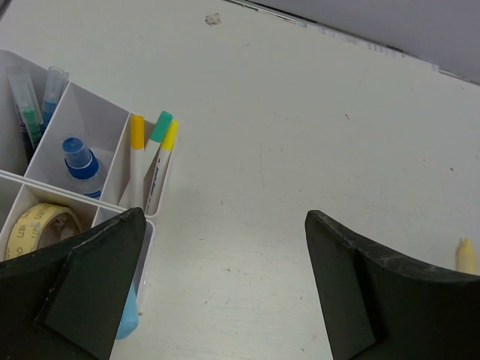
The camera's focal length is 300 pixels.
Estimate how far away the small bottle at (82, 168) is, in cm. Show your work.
True size ≈ 2.5 cm
Edges: (69, 172), (100, 163)
Apparent size = √((100 - 69)² + (172 - 163)²) = 32 px
Distance from the camera = focal length × true size / apparent size = 300 × 2.5 / 32 = 23.4 cm
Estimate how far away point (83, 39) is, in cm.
39.9
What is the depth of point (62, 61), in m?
0.38
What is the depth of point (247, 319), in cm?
32.9
